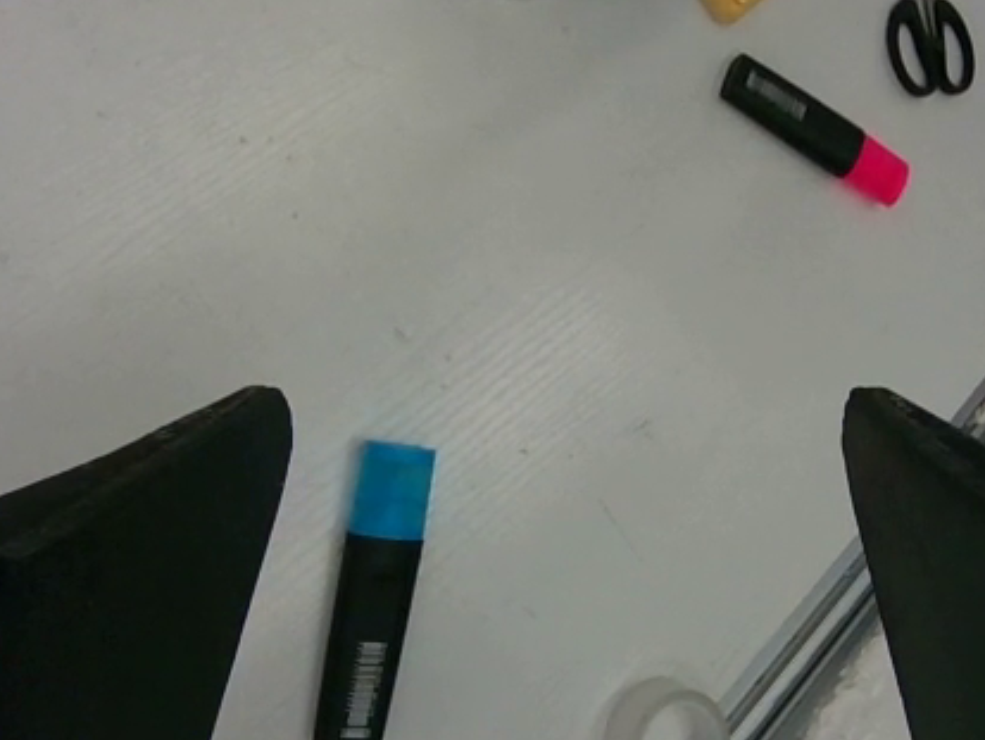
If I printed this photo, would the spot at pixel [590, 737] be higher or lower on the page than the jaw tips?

The spot at pixel [590, 737] is lower in the photo.

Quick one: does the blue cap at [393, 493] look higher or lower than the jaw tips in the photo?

The blue cap at [393, 493] is lower in the photo.

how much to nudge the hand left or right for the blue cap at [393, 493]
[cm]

Close to 6.5 cm to the left.

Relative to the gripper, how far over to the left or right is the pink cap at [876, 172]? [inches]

Probably 5.4 in to the right.

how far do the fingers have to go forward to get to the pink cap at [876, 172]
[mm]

About 245 mm.

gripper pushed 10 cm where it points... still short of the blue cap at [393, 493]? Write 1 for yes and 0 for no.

0

